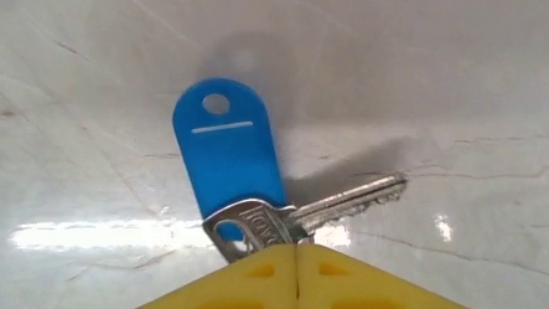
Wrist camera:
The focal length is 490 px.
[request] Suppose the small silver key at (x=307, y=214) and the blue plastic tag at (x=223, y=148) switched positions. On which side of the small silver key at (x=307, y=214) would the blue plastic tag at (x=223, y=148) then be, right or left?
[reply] Right
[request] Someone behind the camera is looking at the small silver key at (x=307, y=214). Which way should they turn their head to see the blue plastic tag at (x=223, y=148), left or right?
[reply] Left
